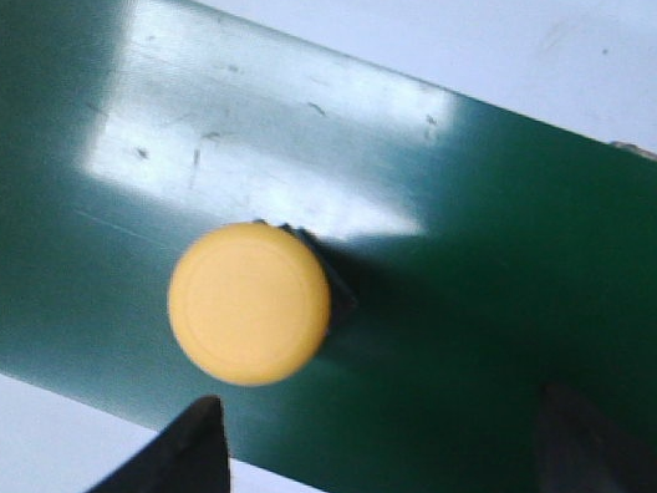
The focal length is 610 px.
**I'm about to grab the yellow button. How wide is it?
(1) 0.9 inches
(2) 2.5 inches
(3) 1.5 inches**
3

**In terms of depth, which comes first from the camera: the belt or the yellow button?
(1) the yellow button
(2) the belt**
1

**What's the spatial distance between the yellow button seen at (249, 304) and the belt seen at (504, 299)?
(1) 20.3 inches
(2) 4.1 inches
(3) 7.0 inches
(4) 11.9 inches**
2

